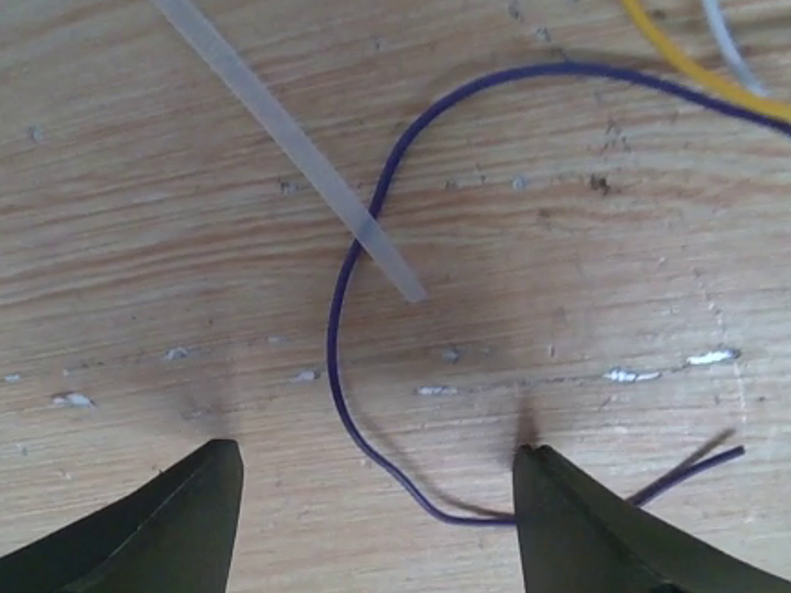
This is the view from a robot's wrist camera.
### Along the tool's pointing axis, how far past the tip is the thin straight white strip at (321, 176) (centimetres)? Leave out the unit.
2.5

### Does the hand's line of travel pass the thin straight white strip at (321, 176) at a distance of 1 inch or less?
No.

